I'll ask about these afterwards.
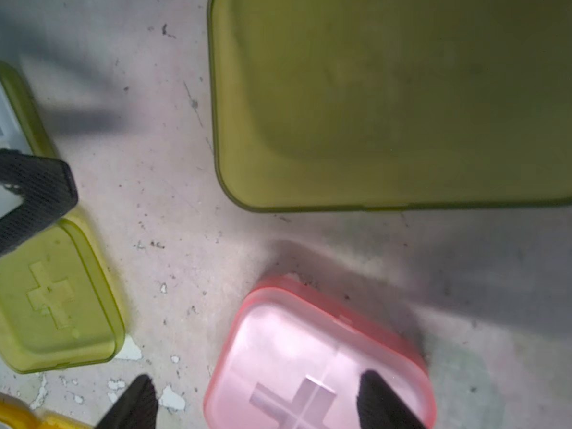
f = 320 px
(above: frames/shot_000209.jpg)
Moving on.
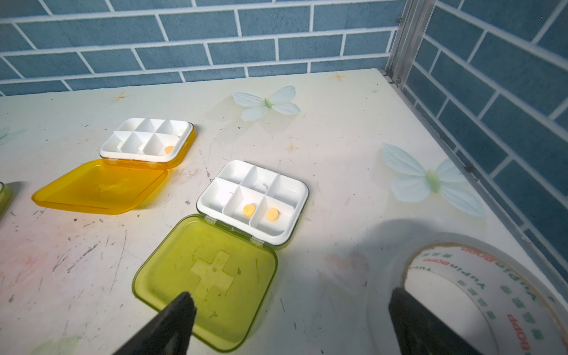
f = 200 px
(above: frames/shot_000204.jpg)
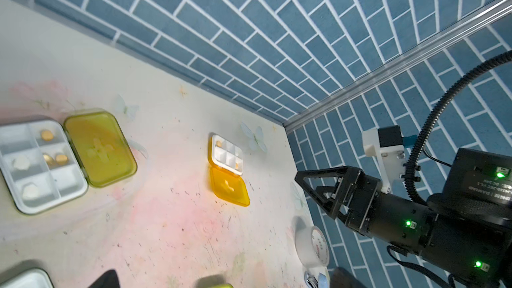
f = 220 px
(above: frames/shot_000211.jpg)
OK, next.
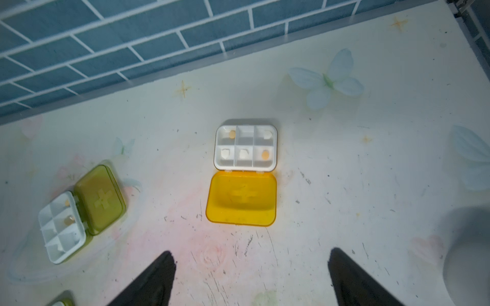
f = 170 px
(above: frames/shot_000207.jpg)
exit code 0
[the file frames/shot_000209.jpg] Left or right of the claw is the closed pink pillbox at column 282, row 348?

right

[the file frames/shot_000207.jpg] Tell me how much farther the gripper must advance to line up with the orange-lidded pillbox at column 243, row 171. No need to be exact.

17 cm

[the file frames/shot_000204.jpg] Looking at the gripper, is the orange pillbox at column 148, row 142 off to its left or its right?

left

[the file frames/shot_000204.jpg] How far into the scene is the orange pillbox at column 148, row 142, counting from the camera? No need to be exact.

23 cm

